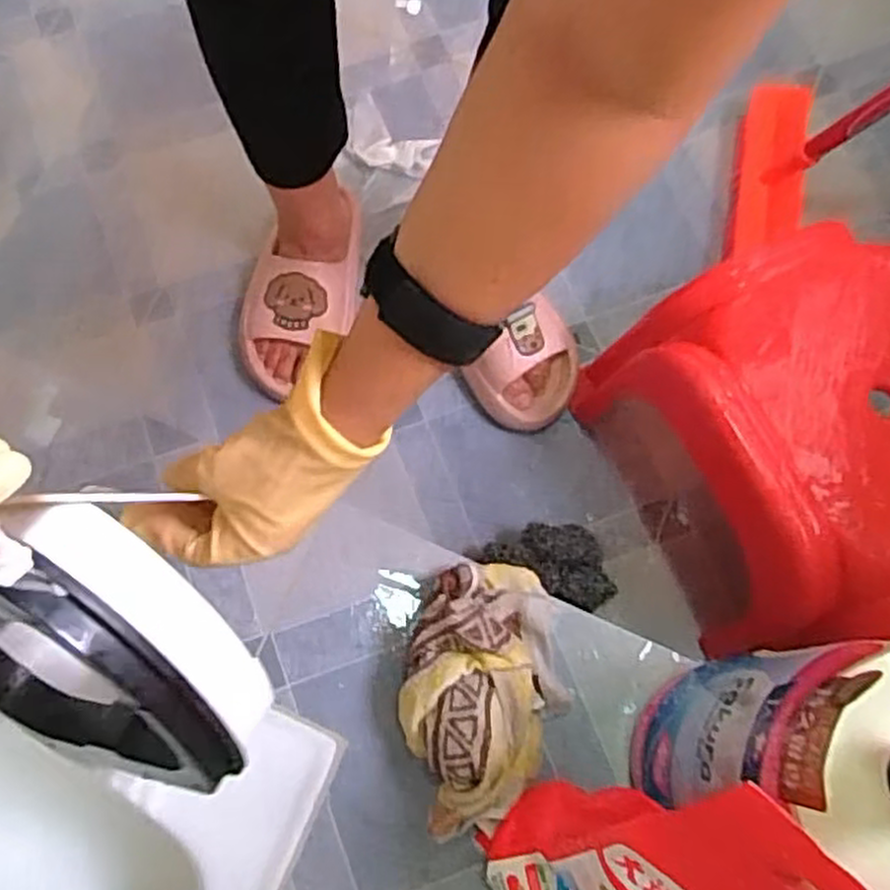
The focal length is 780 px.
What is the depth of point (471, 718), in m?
0.534
